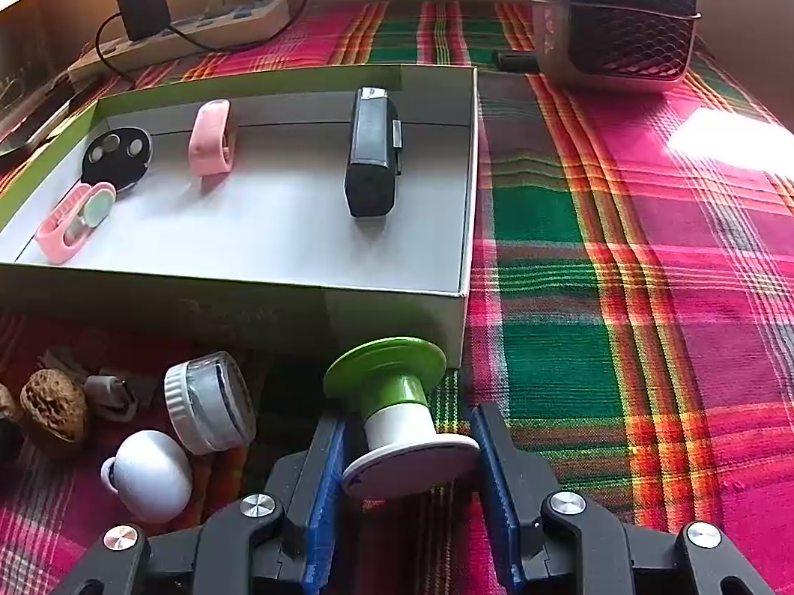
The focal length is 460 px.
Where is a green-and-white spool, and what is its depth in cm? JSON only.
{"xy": [386, 379], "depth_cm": 11.3}
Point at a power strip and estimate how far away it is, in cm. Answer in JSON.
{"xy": [249, 24], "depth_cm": 35.1}
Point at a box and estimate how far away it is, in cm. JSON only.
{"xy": [257, 257], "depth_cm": 17.7}
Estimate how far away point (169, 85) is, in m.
0.223
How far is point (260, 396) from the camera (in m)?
0.139
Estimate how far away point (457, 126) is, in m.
0.228
